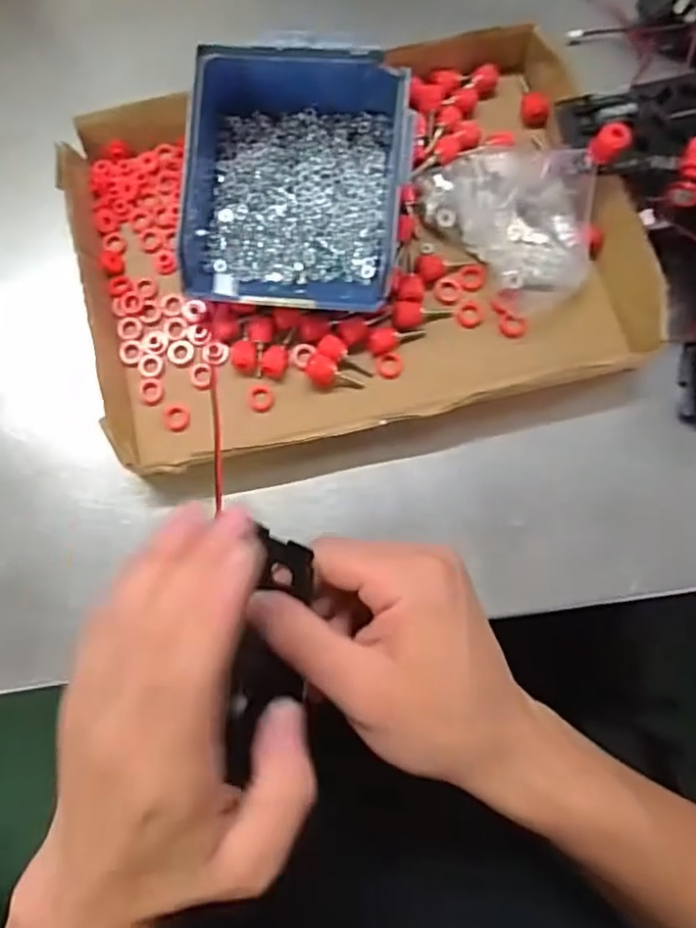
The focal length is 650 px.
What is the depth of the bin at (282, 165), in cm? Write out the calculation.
Edges: (295, 47), (295, 309)
Real size ≈ 15.4 cm
Apparent size = 309 − 47 = 262 px
Distance = focal length × real size / apparent size = 650 × 15.4 / 262 = 38.2 cm
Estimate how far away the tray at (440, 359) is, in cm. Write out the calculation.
Edges: (86, 318), (631, 200)
Real size ≈ 34.6 cm
Apparent size = √((631 − 86)² + (318 − 200)²) = 558 px
Distance = focal length × real size / apparent size = 650 × 34.6 / 558 = 40.3 cm
